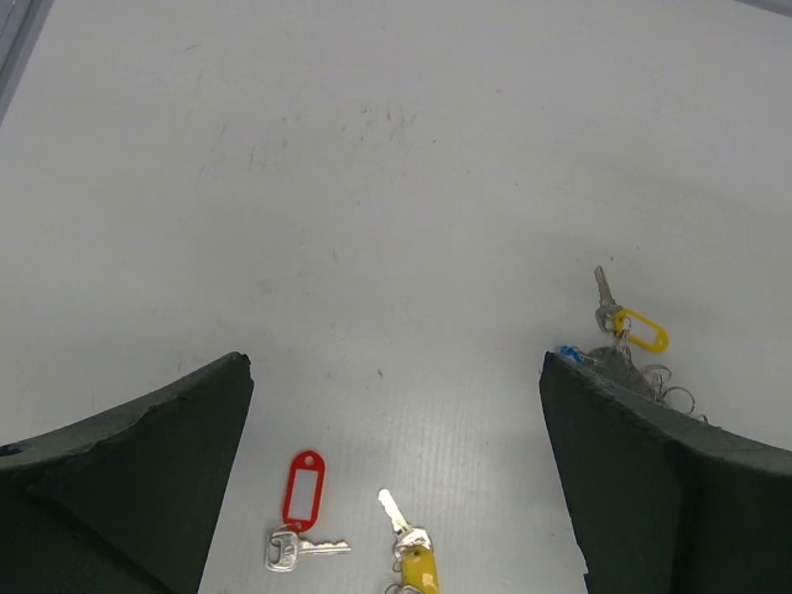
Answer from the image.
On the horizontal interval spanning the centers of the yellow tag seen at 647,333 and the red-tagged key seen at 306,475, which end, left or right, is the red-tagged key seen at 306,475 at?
left
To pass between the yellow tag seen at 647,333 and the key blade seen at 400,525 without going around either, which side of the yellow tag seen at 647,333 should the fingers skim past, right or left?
left
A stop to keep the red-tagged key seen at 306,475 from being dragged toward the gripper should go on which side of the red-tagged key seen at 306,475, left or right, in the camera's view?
right
